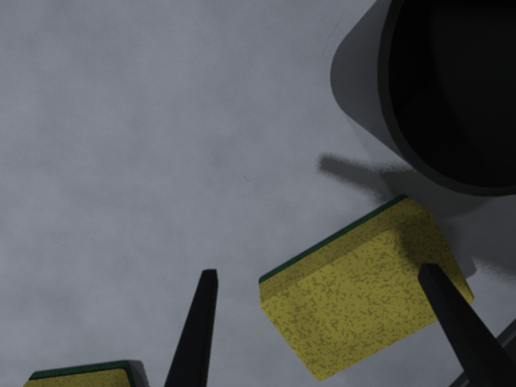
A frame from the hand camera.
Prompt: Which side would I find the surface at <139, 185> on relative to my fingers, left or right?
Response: left

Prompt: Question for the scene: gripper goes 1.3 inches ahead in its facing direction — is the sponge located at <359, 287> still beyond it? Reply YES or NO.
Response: YES

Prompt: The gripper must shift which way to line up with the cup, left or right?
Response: right

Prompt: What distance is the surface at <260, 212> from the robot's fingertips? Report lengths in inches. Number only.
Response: 4.0

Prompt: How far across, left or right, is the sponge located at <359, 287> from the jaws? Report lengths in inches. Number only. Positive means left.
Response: -1.5

